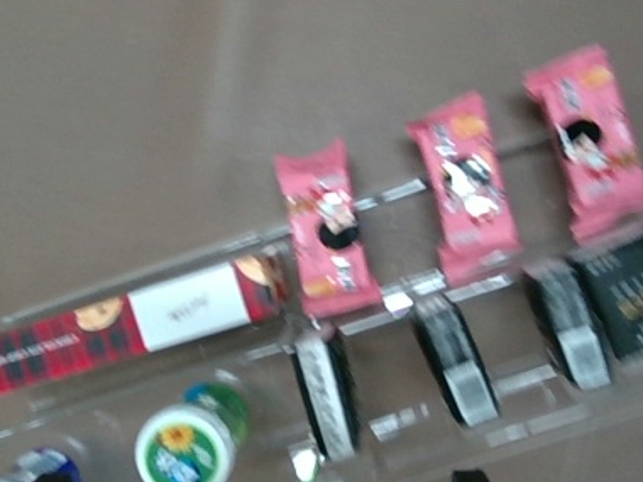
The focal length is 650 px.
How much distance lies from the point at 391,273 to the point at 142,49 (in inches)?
11.02

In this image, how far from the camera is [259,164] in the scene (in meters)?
0.542

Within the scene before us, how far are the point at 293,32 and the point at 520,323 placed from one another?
0.982 ft

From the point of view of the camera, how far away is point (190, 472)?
14.66 inches

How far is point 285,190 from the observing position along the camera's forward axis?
1.558 feet

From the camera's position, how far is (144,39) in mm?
548

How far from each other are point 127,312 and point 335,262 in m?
0.149

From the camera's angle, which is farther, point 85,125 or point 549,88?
point 85,125

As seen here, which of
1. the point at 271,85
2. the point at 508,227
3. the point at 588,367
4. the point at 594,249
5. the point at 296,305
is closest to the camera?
the point at 588,367

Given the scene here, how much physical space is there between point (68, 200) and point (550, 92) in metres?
0.395

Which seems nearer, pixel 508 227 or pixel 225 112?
pixel 508 227

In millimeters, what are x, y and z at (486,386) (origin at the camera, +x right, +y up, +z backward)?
(99, -88, -393)

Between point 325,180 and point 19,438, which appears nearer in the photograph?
point 325,180

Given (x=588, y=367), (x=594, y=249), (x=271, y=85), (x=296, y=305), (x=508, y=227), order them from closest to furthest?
(x=588, y=367)
(x=594, y=249)
(x=508, y=227)
(x=296, y=305)
(x=271, y=85)

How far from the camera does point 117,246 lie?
0.551 m

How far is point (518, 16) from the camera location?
1.732 feet

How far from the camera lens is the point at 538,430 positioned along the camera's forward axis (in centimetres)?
52.6

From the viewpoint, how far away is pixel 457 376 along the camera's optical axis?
15.38 inches

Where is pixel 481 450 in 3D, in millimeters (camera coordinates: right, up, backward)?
(129, -170, -524)

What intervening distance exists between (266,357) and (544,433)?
0.233 m

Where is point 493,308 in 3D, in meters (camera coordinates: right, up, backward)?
(0.136, -0.054, -0.520)

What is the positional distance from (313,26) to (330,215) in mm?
173

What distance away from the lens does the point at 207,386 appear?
45.0 centimetres
